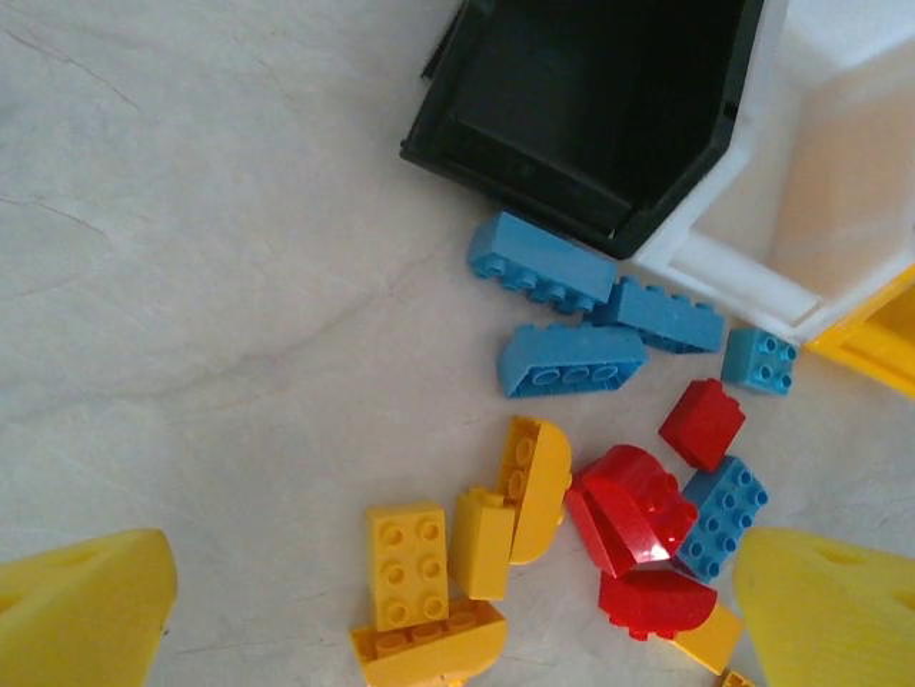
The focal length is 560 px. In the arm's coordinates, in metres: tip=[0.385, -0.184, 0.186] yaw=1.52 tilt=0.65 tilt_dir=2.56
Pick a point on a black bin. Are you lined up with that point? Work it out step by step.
Black bin: at (601, 100)
Spot straight below the gripper: (317, 458)
Gap right in the picture ≈ 0.144 m
Gap up in the picture ≈ 0.185 m
Picture right, in the arm's axes = (cos(yaw), sin(yaw)) = (cos(1.52), sin(1.52)) = (0.051, 0.999)
Picture up, in the arm's axes = (-sin(yaw), cos(yaw)) = (-0.999, 0.051)
Move = gap right × picture right + gap up × picture up = 0.144 × (0.051, 0.999) + 0.185 × (-0.999, 0.051) = (-0.177, 0.153) m
New position = tip + move = (0.385, -0.184) + (-0.177, 0.153) = (0.208, -0.031) m
Distance to move = √((-0.177)² + 0.153²) = 0.234 m
Lined up (within 0.02 m)? 0.234 ≥ 0.02, so no
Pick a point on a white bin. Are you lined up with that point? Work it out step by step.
White bin: at (844, 186)
Spot straight below the gripper: (317, 458)
Gap right in the picture ≈ 0.280 m
Gap up in the picture ≈ 0.143 m
Picture right, in the arm's axes = (cos(yaw), sin(yaw)) = (cos(1.52), sin(1.52)) = (0.051, 0.999)
Picture up, in the arm's axes = (-sin(yaw), cos(yaw)) = (-0.999, 0.051)
Move = gap right × picture right + gap up × picture up = 0.280 × (0.051, 0.999) + 0.143 × (-0.999, 0.051) = (-0.129, 0.287) m
New position = tip + move = (0.385, -0.184) + (-0.129, 0.287) = (0.256, 0.103) m
Distance to move = √((-0.129)² + 0.287²) = 0.315 m
Lined up (within 0.02 m)? 0.315 ≥ 0.02, so no
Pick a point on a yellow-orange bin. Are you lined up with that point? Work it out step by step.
Yellow-orange bin: at (877, 341)
Spot straight below the gripper: (317, 458)
Gap right in the picture ≈ 0.298 m
Gap up in the picture ≈ 0.056 m
Picture right, in the arm's axes = (cos(yaw), sin(yaw)) = (cos(1.52), sin(1.52)) = (0.051, 0.999)
Picture up, in the arm's axes = (-sin(yaw), cos(yaw)) = (-0.999, 0.051)
Move = gap right × picture right + gap up × picture up = 0.298 × (0.051, 0.999) + 0.056 × (-0.999, 0.051) = (-0.041, 0.301) m
New position = tip + move = (0.385, -0.184) + (-0.041, 0.301) = (0.344, 0.117) m
Distance to move = √((-0.041)² + 0.301²) = 0.304 m
Lined up (within 0.02 m)? 0.304 ≥ 0.02, so no
